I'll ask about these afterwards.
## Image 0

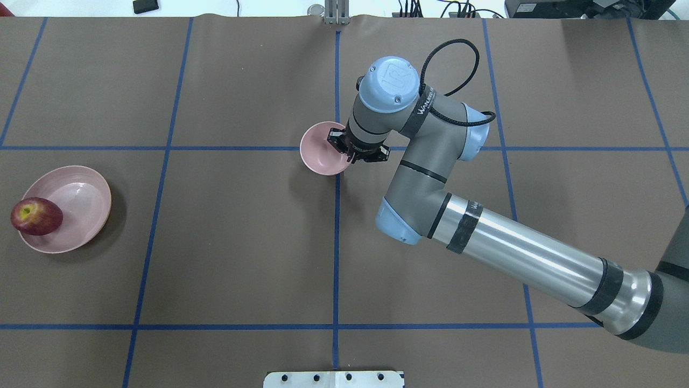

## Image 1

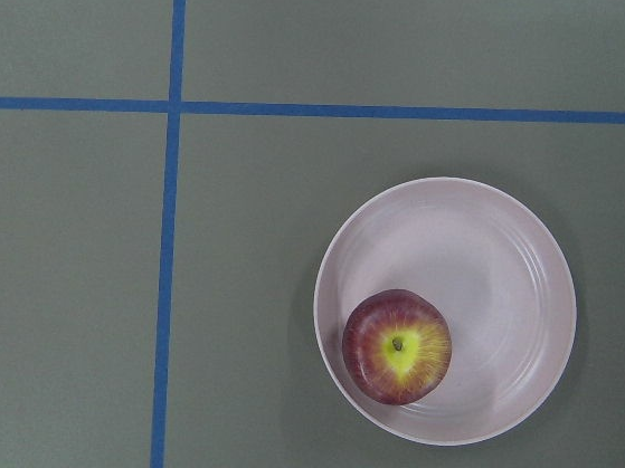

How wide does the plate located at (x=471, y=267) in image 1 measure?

~202 mm

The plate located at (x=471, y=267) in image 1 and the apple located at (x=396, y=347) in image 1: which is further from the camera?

the plate

